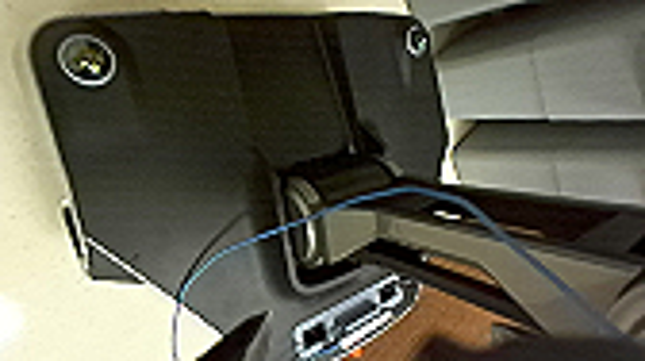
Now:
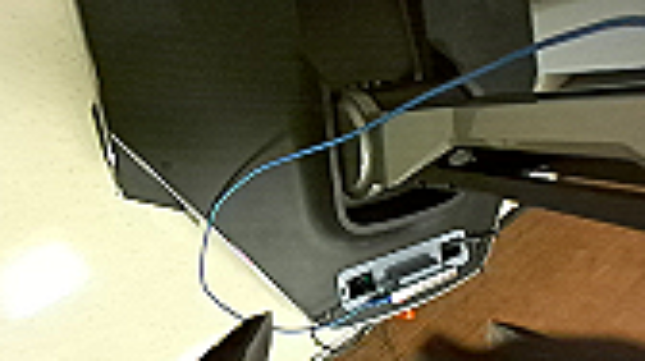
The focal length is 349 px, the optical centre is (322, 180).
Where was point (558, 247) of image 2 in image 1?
hidden
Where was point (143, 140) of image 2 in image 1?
[114, 237]
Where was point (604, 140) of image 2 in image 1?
[464, 258]
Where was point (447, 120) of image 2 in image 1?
[371, 220]
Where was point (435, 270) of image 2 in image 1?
[375, 314]
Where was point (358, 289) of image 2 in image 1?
[311, 340]
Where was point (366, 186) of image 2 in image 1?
[313, 258]
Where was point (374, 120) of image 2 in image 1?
[316, 212]
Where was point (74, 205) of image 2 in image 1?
[30, 279]
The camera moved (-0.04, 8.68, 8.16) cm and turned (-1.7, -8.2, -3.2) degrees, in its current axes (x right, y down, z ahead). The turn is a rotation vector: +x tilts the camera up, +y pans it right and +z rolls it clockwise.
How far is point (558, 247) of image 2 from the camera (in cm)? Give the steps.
In image 1: hidden, so can't triangulate
Depth by eye ≈ 120.5 cm
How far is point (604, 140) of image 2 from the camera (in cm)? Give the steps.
In image 1: (464, 258)
Lens distortion: small
Without the rotation = (464, 258) rotated by (1.7, 8.2, 3.2) degrees = (520, 262)
Disparity in y = 262 - 140 = 122 px
Pixels from centre = 262 - 180 = 82 px
Depth = (focal length * move down - pixels from centre * move ahead) / disparity = (349 * 8.68 - 82 * 8.16) / 122 = (3029.32 - 669.12) / 122 = 2360.2 / 122 = 19.3 cm
